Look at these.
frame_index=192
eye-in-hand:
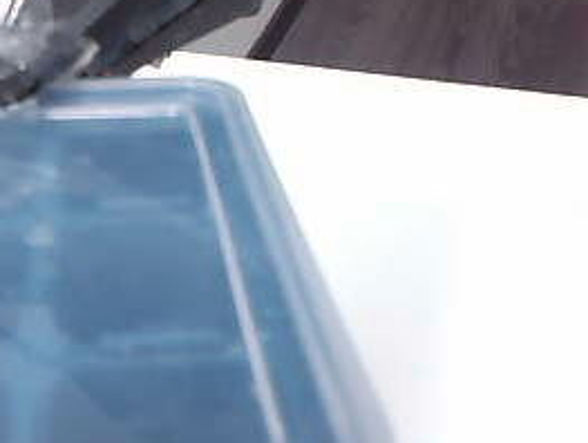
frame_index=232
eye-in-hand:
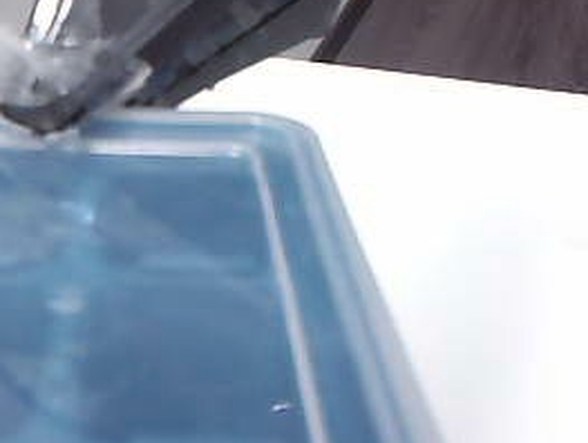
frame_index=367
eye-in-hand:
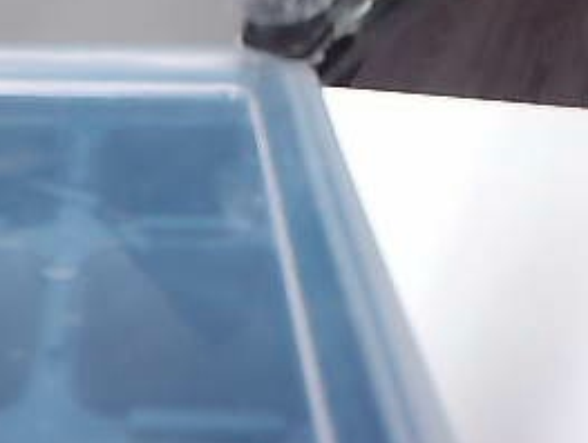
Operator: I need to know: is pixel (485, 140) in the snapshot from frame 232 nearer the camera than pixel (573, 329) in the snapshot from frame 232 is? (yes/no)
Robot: No
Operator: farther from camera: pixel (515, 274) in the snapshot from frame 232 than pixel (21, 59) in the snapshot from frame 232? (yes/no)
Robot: Yes
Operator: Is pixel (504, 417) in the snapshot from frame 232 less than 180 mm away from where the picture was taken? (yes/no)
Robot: No
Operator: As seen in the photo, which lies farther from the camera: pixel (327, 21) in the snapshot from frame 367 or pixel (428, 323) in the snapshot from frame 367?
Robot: Pixel (428, 323) in the snapshot from frame 367, I'd say.
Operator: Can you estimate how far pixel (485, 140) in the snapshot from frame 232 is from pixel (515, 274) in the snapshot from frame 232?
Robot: Approximately 97 mm.
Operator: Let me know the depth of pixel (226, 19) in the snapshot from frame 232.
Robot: Its depth is about 178 mm.
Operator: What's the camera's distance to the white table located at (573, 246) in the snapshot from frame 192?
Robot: Looks like 505 mm.
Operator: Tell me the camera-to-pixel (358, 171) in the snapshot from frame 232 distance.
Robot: It's about 564 mm away.
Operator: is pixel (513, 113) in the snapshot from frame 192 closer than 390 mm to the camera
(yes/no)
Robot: No
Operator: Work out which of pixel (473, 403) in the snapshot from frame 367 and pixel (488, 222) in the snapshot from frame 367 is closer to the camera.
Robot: The closer one is pixel (473, 403) in the snapshot from frame 367.
